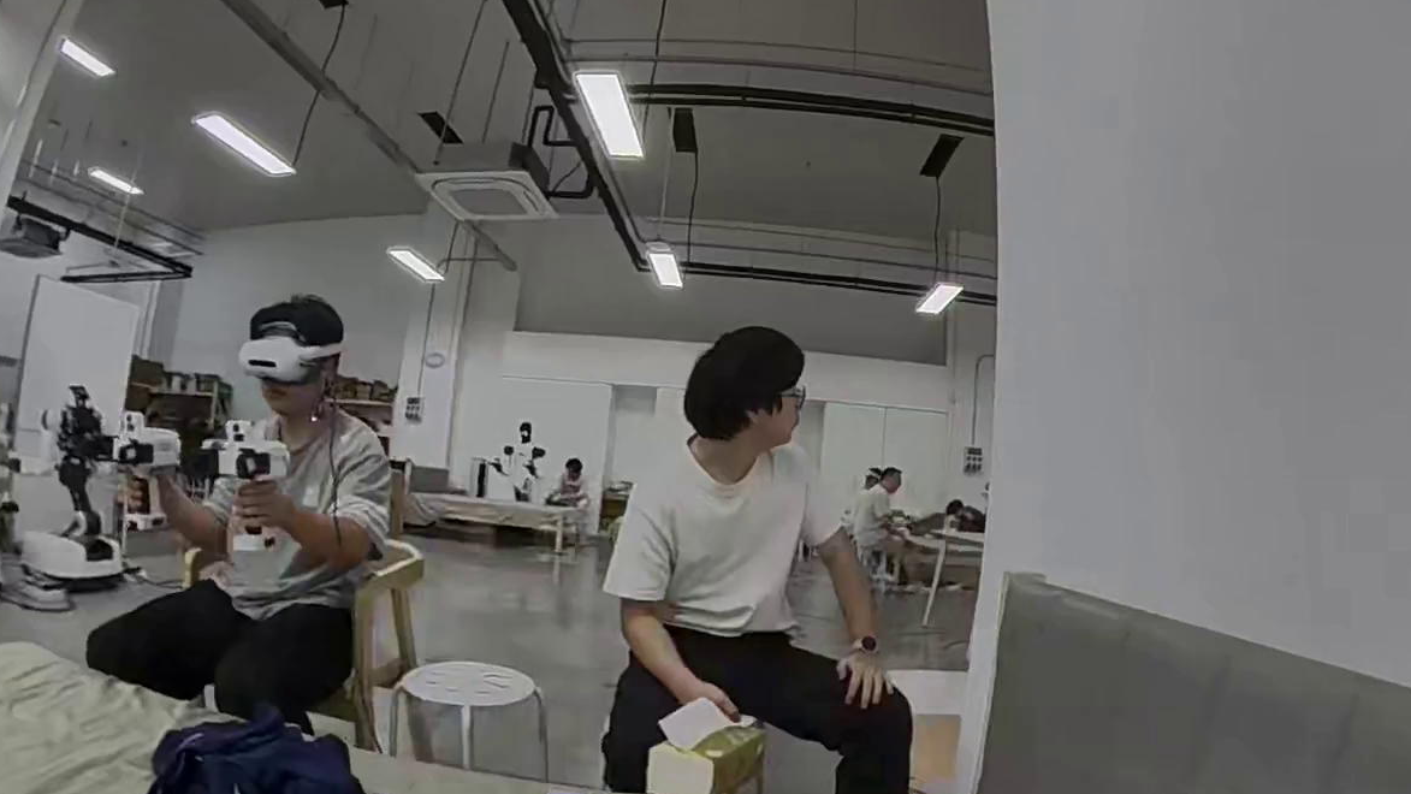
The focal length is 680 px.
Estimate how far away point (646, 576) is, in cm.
136.4
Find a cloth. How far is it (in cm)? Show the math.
Pixel: (705, 549)
Opposite edges: (636, 488), (792, 563)
Apparent size = sqrt((792 - 636)^2 + (563 - 488)^2) = 173 px
True size: about 37.2 cm
Distance = focal length * true size / apparent size = 680 * 37.2 / 173 = 146.2 cm
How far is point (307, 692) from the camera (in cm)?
114.7
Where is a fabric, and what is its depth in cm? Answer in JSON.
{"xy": [337, 472], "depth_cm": 137.4}
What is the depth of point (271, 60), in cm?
559.6
